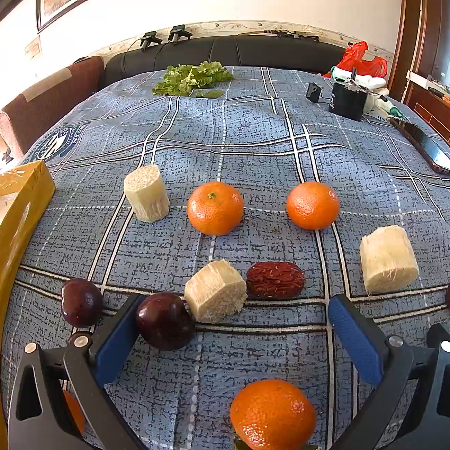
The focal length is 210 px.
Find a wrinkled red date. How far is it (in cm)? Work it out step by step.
Pixel: (275, 279)
Edge pixels: (275, 261), (275, 299)
Span in pixels = 299 - 261 = 38 px
Actual span ≈ 2.0 cm
Distance from the camera = focal length · actual span / span in pixels = 210 · 2.0 / 38 = 11.1 cm
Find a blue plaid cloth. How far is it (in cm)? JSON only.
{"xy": [274, 145], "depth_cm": 19.7}
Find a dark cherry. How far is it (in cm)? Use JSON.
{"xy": [164, 320], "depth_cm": 8.4}
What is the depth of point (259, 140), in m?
0.20
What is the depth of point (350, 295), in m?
0.11
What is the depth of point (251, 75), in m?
0.39
